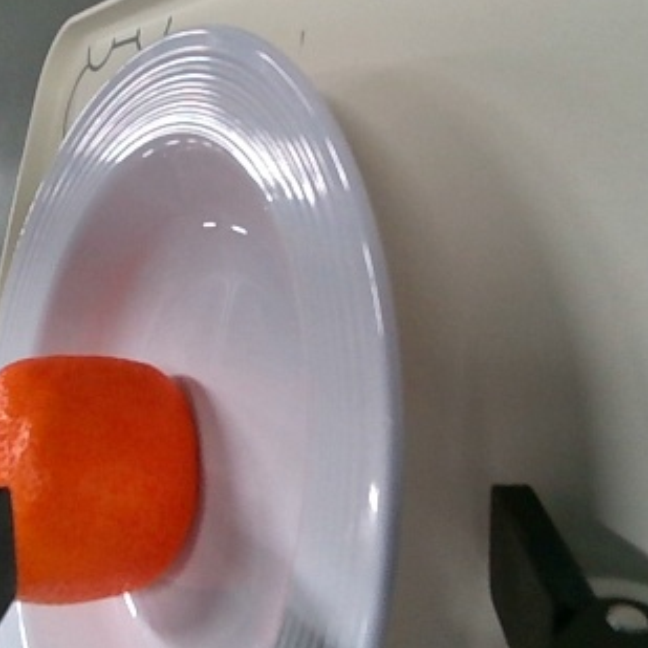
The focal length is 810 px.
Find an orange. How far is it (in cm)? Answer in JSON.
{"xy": [87, 439], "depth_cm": 21.1}
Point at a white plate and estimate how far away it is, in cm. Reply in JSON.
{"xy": [198, 240], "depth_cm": 25.0}
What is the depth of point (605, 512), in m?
0.140
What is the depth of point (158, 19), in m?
0.323
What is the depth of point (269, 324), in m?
0.220
